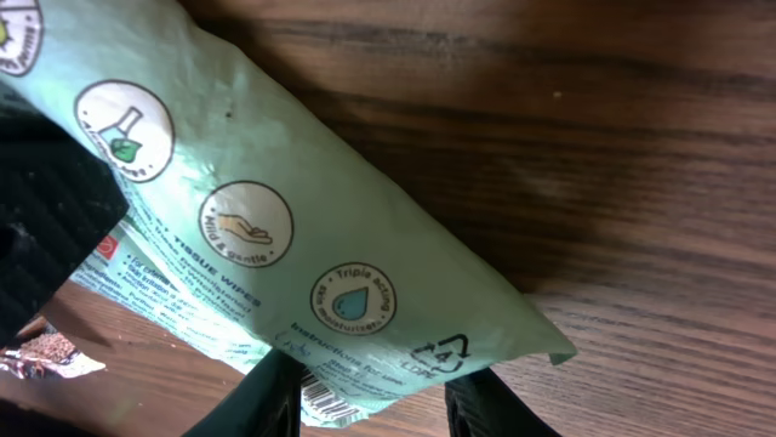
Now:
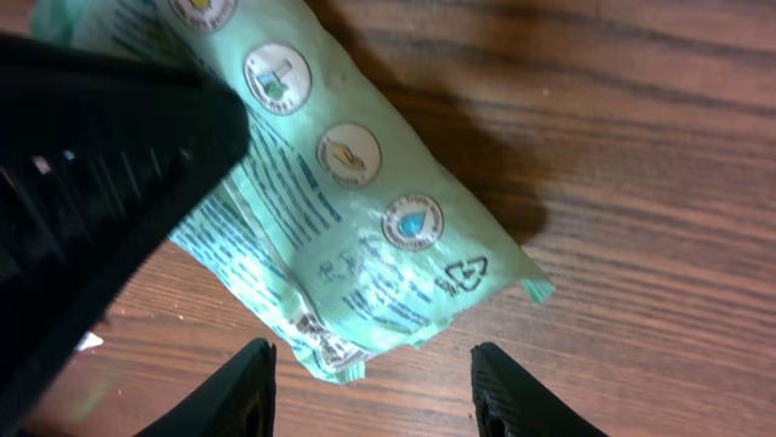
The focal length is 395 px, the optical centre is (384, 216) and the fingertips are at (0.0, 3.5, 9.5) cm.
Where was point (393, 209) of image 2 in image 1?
[321, 288]
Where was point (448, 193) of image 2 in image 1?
[403, 254]
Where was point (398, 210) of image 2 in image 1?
[329, 288]
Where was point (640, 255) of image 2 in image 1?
[712, 311]
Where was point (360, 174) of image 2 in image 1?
[267, 248]
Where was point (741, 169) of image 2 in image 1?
out of view
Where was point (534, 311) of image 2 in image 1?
[560, 366]
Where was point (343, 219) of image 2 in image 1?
[262, 303]
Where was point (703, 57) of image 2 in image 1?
out of view
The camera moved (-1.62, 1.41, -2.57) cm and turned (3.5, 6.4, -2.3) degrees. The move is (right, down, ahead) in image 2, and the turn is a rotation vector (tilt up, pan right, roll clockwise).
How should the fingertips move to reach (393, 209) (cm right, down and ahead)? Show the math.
In image 1: (321, 288)
Lens distortion: small
With the camera's turn undone = (321, 288) rotated by (-3.5, -6.4, 2.3) degrees = (270, 312)
Disparity in x = 270 - 393 = -123 px
Pixels from centre = 270 - 384 = -114 px
Depth = (focal length × move right - pixels from centre × move ahead) / disparity = (395 × (-1.62) - (-114) × (-2.57)) / (-123) = (-639.9 - 292.98) / (-123) = -932.88 / (-123) = 7.6 cm
Right of the camera = (x - centre x) × depth / focal length = (393 - 384) × 7.6 / 395 = 0.2 cm
Down from the camera = (y - centre y) × depth / focal length = (209 - 216) × 7.6 / 395 = -0.1 cm
From the fingertips = (right, down, depth) - fingertips = (0.2, -0.1, 7.6) - (0.0, 3.5, 9.5) = (0.2, -3.6, -1.9) cm
If I closed now, would that point be between the fingertips? no
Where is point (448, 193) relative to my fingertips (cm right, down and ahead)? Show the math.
In image 1: (403, 254)
Lens distortion: small
With the camera's turn undone = (403, 254) rotated by (-3.5, -6.4, 2.3) degrees = (357, 278)
Disparity in x = 357 - 448 = -91 px
Pixels from centre = 357 - 384 = -27 px
Depth = (focal length × move right - pixels from centre × move ahead) / disparity = (395 × (-1.62) - (-27) × (-2.57)) / (-91) = (-639.9 - 69.39) / (-91) = -709.29 / (-91) = 7.8 cm
Right of the camera = (x - centre x) × depth / focal length = (448 - 384) × 7.8 / 395 = 1.3 cm
Down from the camera = (y - centre y) × depth / focal length = (193 - 216) × 7.8 / 395 = -0.5 cm
From the fingertips = (right, down, depth) - fingertips = (1.3, -0.5, 7.8) - (0.0, 3.5, 9.5) = (1.3, -4.0, -1.7) cm
If I closed now, would that point be between the fingertips? no
